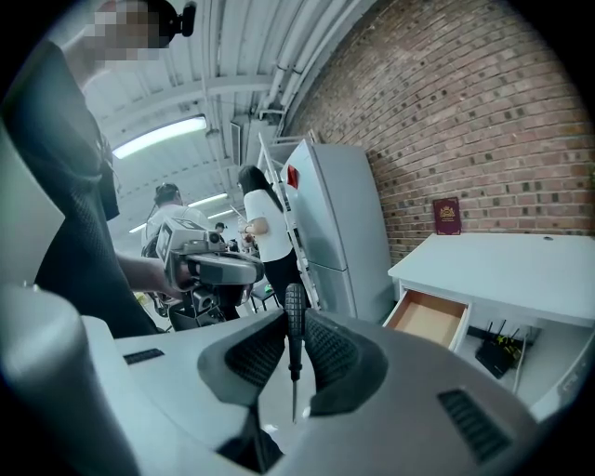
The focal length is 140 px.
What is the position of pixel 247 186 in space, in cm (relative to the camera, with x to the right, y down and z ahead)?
(-32.7, -37.0, 90.7)

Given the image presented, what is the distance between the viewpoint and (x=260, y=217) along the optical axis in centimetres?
90.1

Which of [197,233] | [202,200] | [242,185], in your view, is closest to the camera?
[197,233]

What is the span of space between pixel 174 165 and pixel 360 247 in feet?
11.260

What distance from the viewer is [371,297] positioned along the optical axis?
981mm

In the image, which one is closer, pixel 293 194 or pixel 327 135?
pixel 293 194

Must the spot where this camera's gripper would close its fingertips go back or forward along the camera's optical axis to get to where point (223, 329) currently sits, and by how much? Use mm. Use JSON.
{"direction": "back", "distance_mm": 43}

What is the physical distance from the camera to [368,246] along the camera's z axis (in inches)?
37.18

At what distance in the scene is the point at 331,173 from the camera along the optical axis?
81.4cm

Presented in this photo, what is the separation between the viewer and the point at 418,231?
829 mm

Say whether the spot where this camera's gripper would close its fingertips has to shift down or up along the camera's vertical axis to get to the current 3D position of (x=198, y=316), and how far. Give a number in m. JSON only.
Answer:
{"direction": "down", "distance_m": 0.066}

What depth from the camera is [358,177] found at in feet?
2.965

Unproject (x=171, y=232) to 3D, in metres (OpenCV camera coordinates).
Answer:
(-0.180, -0.011, 0.166)

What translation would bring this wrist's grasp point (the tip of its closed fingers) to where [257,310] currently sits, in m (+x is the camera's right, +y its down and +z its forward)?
(-0.473, 0.825, 1.529)

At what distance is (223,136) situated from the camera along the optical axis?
1976 mm

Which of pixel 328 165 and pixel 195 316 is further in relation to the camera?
pixel 328 165

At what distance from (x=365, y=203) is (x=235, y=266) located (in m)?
1.007

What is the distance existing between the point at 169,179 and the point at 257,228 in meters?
3.102

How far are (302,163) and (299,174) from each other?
0.295 feet

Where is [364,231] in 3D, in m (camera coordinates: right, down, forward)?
(0.487, -0.064, 0.927)

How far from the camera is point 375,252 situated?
38.41 inches

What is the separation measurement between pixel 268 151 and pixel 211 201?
10.707ft

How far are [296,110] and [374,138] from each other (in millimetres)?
1330

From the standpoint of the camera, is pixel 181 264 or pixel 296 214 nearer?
pixel 181 264

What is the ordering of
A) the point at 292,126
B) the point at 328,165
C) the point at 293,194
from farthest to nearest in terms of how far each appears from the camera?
1. the point at 292,126
2. the point at 293,194
3. the point at 328,165

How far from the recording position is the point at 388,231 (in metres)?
1.080

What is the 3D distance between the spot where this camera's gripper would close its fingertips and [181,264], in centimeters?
16.7
